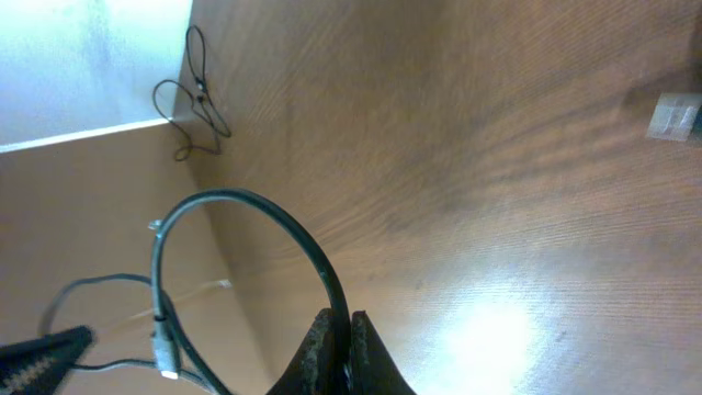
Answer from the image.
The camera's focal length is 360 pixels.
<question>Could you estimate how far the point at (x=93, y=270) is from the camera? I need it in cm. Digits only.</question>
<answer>72.6</answer>
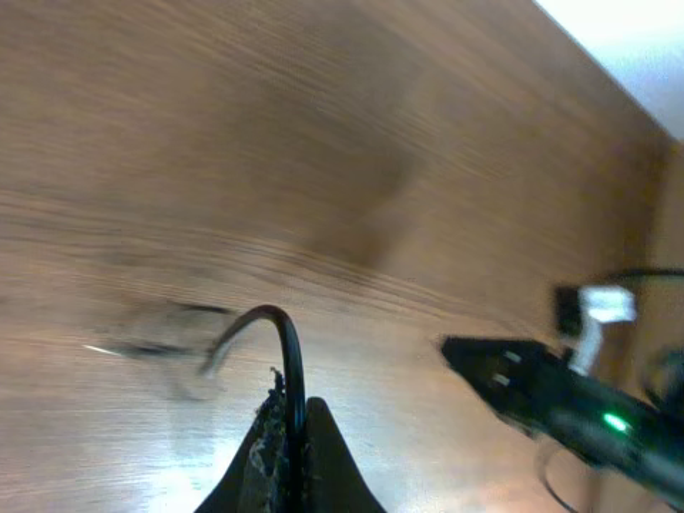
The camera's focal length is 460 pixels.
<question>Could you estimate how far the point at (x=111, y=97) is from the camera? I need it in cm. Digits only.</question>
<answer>30.7</answer>
